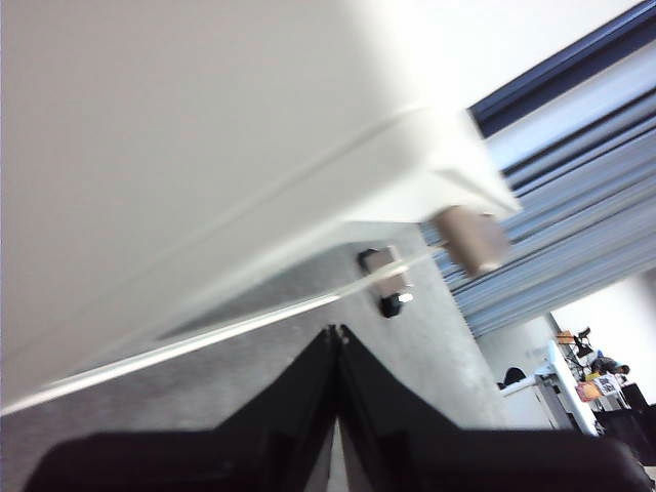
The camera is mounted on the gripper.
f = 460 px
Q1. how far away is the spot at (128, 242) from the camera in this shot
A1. 4.9 in

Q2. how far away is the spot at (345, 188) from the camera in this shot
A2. 4.1 in

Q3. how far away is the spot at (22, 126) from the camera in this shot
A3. 5.3 in

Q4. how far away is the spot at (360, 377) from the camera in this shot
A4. 3.8 in

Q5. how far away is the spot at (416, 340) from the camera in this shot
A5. 26.8 in

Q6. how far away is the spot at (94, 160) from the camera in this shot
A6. 5.0 in

